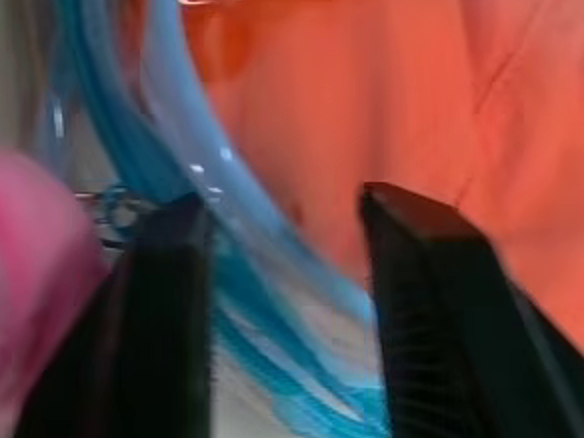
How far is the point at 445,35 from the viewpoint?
0.128m

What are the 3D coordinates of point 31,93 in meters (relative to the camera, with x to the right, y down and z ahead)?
(-0.045, -0.022, 0.132)

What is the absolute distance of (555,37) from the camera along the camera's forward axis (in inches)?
5.77

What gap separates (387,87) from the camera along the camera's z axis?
122mm

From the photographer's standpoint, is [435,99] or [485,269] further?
[435,99]

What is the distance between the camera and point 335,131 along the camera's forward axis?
11.7 centimetres

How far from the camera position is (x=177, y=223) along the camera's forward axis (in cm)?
9.0

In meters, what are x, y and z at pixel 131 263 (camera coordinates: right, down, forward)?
(-0.016, 0.004, 0.079)

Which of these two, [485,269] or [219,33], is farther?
[219,33]

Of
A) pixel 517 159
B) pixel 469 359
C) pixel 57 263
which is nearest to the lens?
pixel 469 359

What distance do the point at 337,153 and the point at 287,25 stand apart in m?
0.021

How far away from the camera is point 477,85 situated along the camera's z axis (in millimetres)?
134

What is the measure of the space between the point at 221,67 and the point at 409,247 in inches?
1.79

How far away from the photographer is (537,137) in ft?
0.462

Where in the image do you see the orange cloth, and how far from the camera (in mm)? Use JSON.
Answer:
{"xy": [509, 67], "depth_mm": 140}

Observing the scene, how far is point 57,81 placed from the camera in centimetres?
13.1

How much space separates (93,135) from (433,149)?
5.2cm

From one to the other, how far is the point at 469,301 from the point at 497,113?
0.071 m
